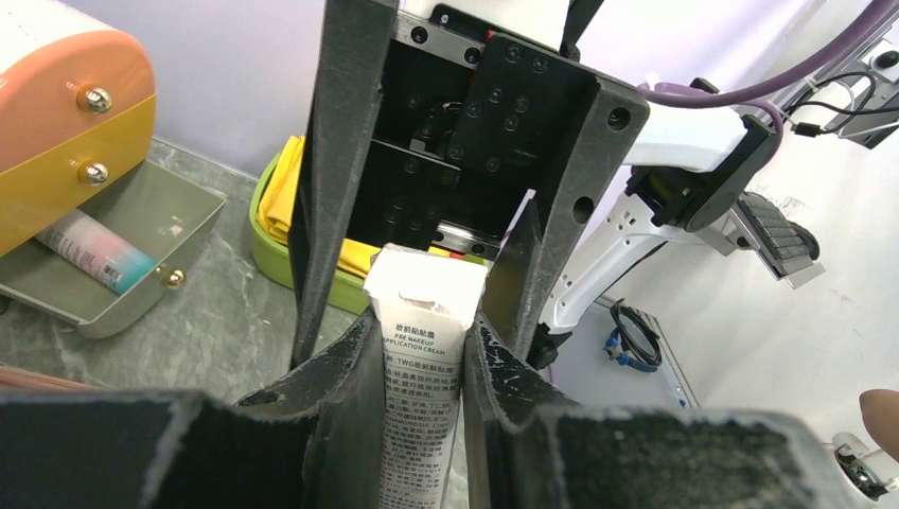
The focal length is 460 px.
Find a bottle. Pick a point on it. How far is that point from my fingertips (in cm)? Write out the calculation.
Where the fingertips would meet: pixel (429, 311), depth ≈ 14.9 cm
Bottle: pixel (83, 241), depth ≈ 43.8 cm
Forward = object depth − fingertip depth = 43.8 − 14.9 = 28.9 cm
Right of the fingertips ≈ -34.7 cm
Down from the fingertips ≈ -3.3 cm
Distance = √(forward² + right² + down²) = √(28.9² + (-34.7)² + (-3.3)²) = 45.3 cm
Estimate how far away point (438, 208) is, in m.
0.192
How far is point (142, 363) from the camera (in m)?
0.447
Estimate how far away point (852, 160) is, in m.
1.002
